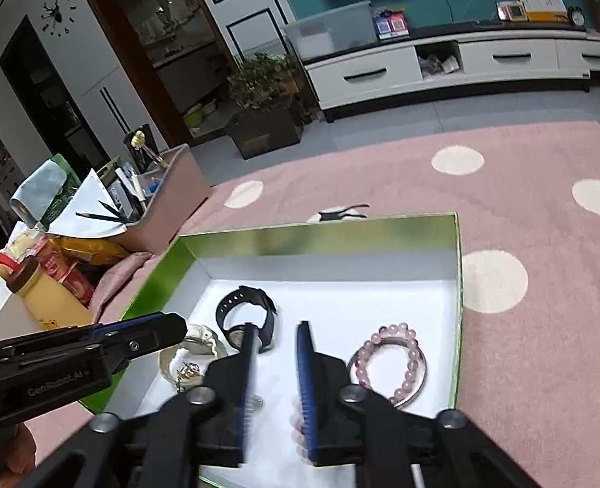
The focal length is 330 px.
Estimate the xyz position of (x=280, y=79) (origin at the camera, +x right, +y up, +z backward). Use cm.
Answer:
(-10.2, 99.1, -179.0)

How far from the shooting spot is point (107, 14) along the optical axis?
1.77m

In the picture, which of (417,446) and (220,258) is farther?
(220,258)

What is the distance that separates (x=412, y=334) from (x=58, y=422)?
41.3 cm

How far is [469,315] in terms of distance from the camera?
22.9 centimetres

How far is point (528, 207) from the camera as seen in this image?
0.28 m

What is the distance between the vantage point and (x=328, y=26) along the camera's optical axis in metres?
1.42

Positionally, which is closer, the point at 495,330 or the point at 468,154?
the point at 495,330

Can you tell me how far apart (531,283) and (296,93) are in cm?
183.3

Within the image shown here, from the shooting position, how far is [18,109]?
2387 mm

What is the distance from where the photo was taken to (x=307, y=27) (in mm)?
1441

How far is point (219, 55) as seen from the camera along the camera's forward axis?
133.23 inches

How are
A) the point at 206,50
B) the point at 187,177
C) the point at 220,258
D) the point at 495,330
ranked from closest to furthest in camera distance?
the point at 495,330, the point at 220,258, the point at 187,177, the point at 206,50

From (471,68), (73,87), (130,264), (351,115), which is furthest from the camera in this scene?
(73,87)

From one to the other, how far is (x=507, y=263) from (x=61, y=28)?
10.855 feet

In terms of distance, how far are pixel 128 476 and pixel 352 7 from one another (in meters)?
1.78

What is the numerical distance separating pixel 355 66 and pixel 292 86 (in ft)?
1.43

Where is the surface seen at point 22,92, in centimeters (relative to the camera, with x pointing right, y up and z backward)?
(-317.2, 180.3, -242.9)

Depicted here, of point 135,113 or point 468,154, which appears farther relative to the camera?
point 135,113

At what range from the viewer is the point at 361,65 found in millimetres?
1504

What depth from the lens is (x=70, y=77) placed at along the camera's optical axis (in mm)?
2142

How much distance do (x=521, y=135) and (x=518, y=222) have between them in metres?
0.19

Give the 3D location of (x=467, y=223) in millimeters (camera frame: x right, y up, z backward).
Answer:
(170, 21, -299)
